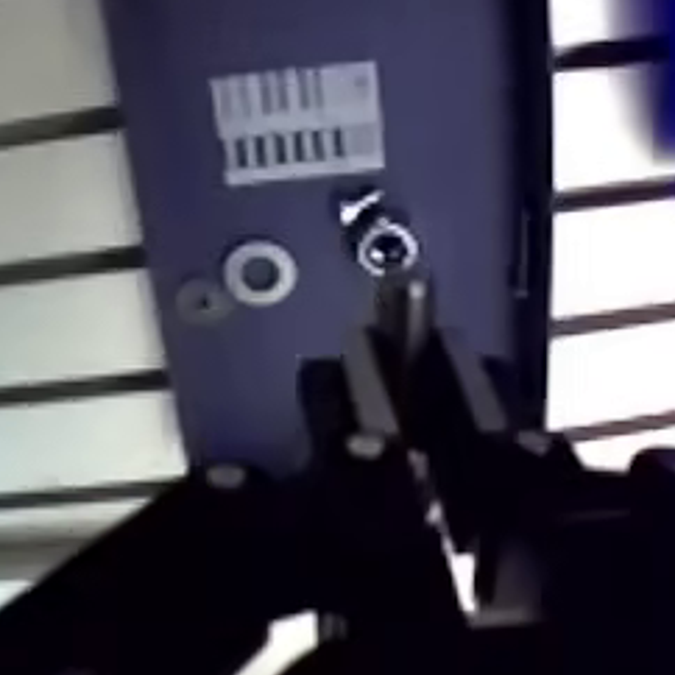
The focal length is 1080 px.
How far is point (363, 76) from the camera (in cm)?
32.2
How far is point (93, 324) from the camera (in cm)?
37.5
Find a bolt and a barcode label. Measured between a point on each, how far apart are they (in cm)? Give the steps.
Bolt: pixel (383, 241), depth ≈ 34.3 cm
Barcode label: pixel (294, 121), depth ≈ 32.9 cm
Difference in the image plane ≈ 4.7 cm
Depth difference = 34.3 - 32.9 = 1.4 cm
Distance = sqrt(difference in the image plane^2 + depth difference^2) = sqrt(4.7^2 + 1.4^2) = 4.9 cm
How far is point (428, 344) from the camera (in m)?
0.171
